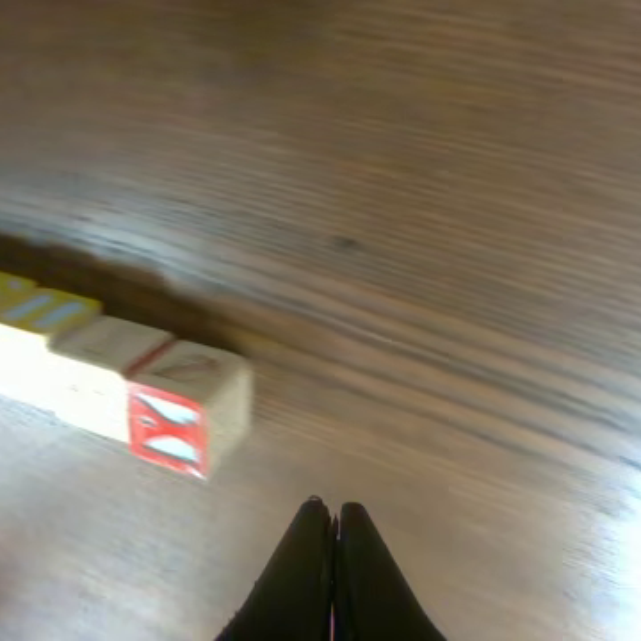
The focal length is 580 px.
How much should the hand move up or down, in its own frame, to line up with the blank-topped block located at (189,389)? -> 2.3 centimetres down.
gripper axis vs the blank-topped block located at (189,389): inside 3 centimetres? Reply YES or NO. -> NO.
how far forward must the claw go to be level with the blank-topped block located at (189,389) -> About 8.1 centimetres.
